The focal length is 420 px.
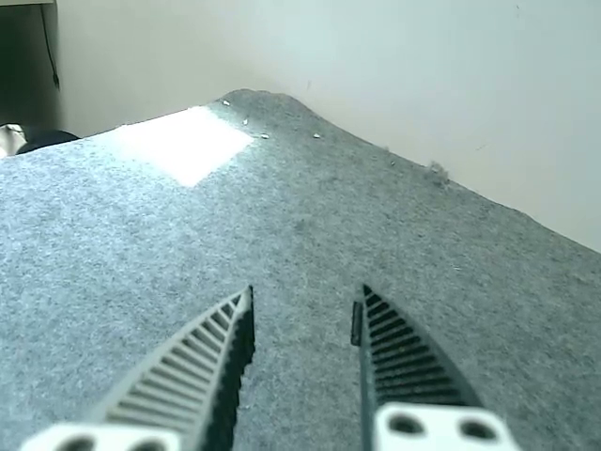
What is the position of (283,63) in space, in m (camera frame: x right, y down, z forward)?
(-0.022, -0.225, 0.582)

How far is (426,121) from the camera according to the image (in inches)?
19.07

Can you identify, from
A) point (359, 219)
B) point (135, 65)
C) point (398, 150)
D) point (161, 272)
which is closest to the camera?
point (161, 272)

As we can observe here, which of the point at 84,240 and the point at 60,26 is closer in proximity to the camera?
the point at 84,240

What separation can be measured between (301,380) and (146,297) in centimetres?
12.2

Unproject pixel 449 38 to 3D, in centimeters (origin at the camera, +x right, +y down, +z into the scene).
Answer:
(15.3, -19.3, 43.4)

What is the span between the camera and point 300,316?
0.989 feet

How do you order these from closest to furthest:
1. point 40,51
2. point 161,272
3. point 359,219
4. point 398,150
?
point 161,272
point 359,219
point 398,150
point 40,51

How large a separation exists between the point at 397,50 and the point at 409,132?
93 mm

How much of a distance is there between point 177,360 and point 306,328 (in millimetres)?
208

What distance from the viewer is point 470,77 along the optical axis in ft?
1.431

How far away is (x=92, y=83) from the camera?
3.088 ft

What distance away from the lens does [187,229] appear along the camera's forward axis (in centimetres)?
35.8

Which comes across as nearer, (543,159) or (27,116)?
(543,159)

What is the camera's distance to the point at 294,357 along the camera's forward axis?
0.274 metres

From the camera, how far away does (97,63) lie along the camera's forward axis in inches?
35.26

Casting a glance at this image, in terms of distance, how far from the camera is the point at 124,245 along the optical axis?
333 mm

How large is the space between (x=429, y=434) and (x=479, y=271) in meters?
0.327

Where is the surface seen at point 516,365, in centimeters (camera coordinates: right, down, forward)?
(15.1, 9.6, 29.6)

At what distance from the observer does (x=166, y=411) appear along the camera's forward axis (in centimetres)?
7.9

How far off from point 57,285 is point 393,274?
0.252 metres

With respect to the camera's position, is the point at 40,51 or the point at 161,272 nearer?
the point at 161,272

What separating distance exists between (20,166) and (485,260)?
439mm
